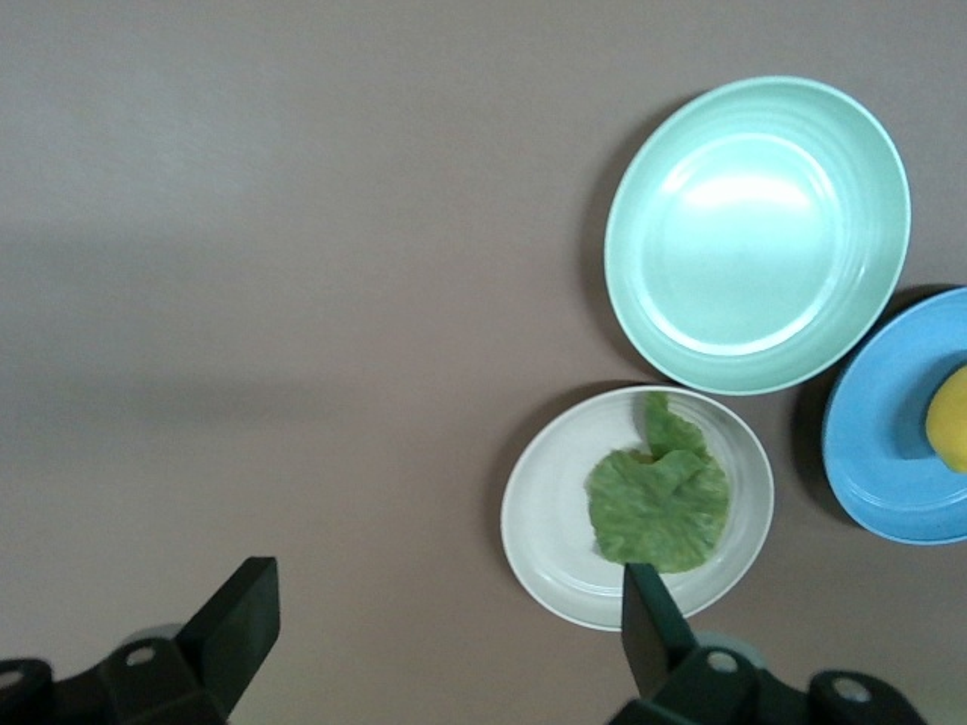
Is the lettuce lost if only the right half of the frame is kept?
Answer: no
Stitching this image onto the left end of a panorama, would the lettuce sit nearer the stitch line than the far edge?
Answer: yes
